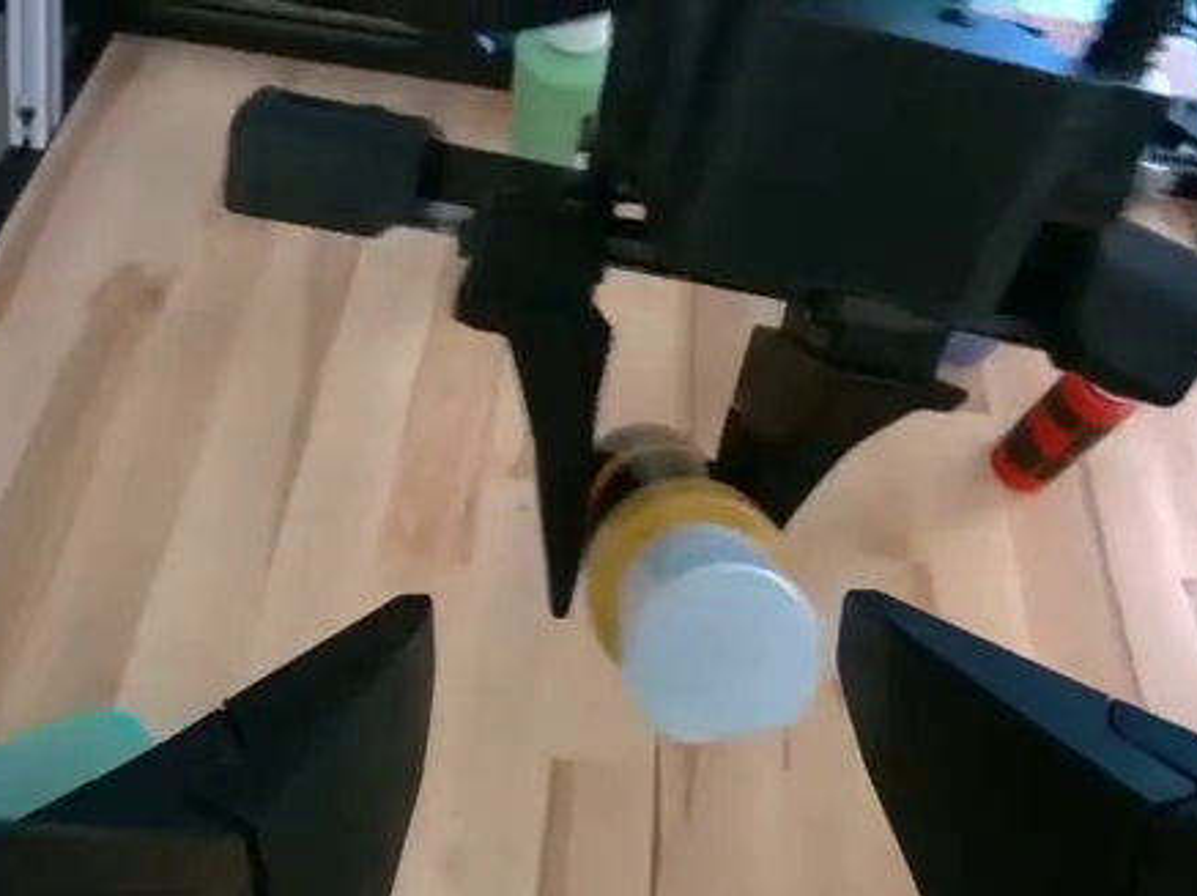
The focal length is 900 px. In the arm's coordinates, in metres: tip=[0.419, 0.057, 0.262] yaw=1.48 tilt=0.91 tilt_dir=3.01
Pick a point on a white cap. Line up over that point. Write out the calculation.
White cap: pixel (716, 645)
Where the gripper would land: (648, 667)
Error right in the image ≈ 0.009 m
Error up in the image ≈ 0.002 m
Image right, in the arm's axes = (cos(yaw), sin(yaw)) = (cos(1.48), sin(1.48)) = (0.091, 0.996)
Image up, in the arm's axes = (-sin(yaw), cos(yaw)) = (-0.996, 0.091)
Move = error right × image right + error up × image up = 0.009 × (0.091, 0.996) + 0.002 × (-0.996, 0.091) = (-0.001, 0.009) m
New position = tip + move = (0.419, 0.057) + (-0.001, 0.009) = (0.418, 0.066) m
Length of the move = √((-0.001)² + 0.009²) = 0.009 m
Lined up before the move (within 0.02 m)? 0.009 < 0.02, so yes
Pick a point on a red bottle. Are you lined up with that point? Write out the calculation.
Red bottle: pixel (1061, 434)
Where the gripper would land: (648, 667)
Error right in the image ≈ 0.232 m
Error up in the image ≈ 0.200 m
Image right, in the arm's axes = (cos(yaw), sin(yaw)) = (cos(1.48), sin(1.48)) = (0.091, 0.996)
Image up, in the arm's axes = (-sin(yaw), cos(yaw)) = (-0.996, 0.091)
Move = error right × image right + error up × image up = 0.232 × (0.091, 0.996) + 0.200 × (-0.996, 0.091) = (-0.178, 0.249) m
New position = tip + move = (0.419, 0.057) + (-0.178, 0.249) = (0.241, 0.306) m
Length of the move = √((-0.178)² + 0.249²) = 0.306 m
Lined up (within 0.02 m)? 0.306 ≥ 0.02, so no
